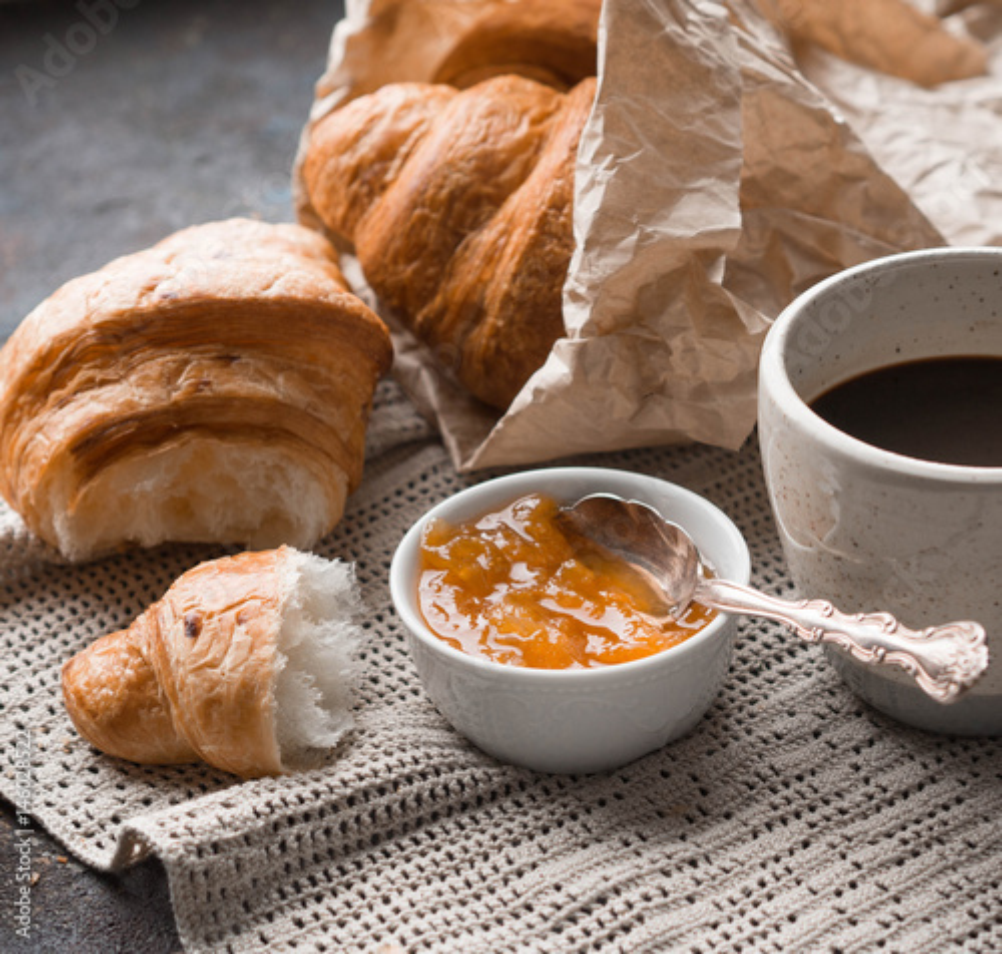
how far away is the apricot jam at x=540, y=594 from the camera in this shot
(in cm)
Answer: ~48.1 cm.
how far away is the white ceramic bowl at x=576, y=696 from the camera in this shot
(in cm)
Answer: ~45.5 cm.
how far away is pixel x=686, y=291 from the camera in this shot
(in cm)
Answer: ~53.2 cm.
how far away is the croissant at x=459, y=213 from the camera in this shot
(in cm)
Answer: ~57.5 cm.
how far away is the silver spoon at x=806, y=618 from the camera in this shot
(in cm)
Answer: ~44.6 cm.
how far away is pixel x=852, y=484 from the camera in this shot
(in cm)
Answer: ~42.9 cm.
